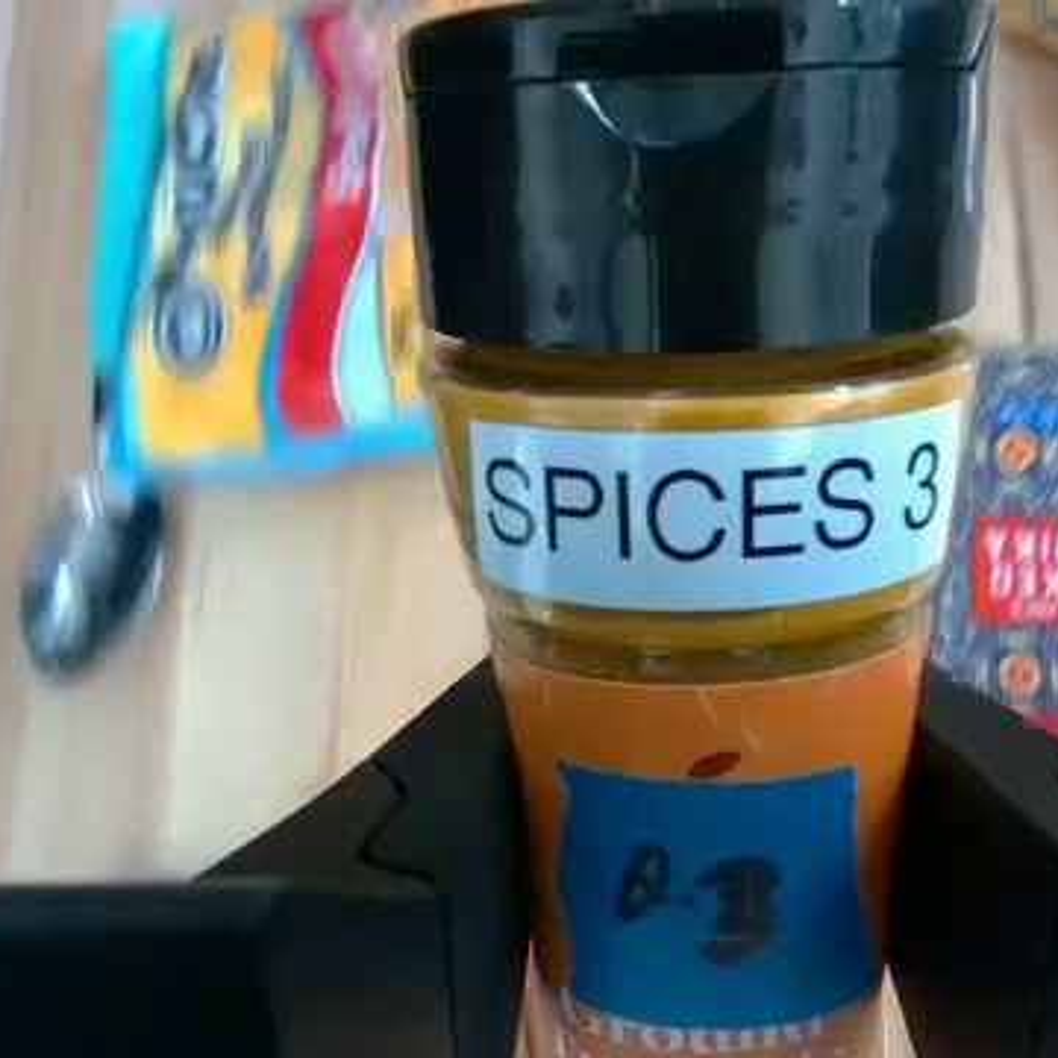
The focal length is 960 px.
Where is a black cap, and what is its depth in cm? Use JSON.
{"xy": [697, 160], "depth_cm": 5.7}
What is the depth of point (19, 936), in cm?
3.5
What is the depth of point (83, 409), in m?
0.272
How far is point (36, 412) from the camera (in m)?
0.273
